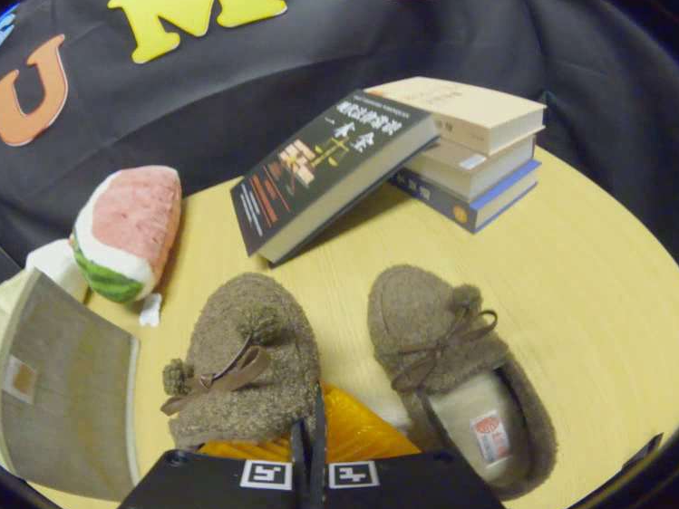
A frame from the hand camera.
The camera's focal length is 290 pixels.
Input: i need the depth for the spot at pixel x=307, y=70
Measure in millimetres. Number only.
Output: 509
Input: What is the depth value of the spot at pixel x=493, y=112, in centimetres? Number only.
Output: 27.4
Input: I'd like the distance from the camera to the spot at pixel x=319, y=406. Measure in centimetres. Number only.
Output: 10.9
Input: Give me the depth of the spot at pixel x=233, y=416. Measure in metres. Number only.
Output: 0.089
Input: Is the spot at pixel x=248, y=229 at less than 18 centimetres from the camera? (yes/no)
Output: no
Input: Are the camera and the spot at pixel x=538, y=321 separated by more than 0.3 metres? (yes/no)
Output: no
